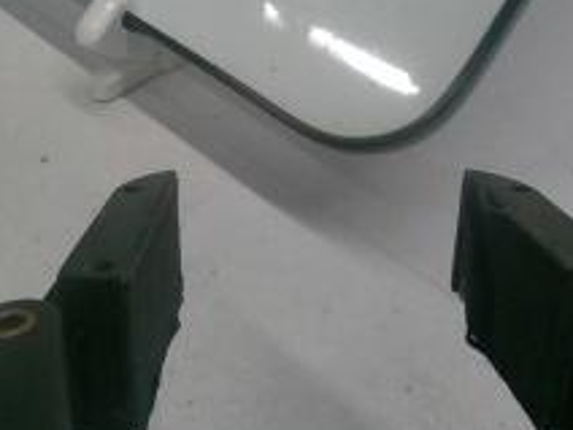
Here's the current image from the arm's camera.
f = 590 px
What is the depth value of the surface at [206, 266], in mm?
169 mm
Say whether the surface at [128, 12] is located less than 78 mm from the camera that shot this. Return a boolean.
false
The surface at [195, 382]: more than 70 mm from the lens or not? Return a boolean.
true
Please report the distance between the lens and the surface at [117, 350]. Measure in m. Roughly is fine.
0.07 m
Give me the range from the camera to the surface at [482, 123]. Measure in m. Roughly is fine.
0.21 m
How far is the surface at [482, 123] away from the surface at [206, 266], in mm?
113 mm
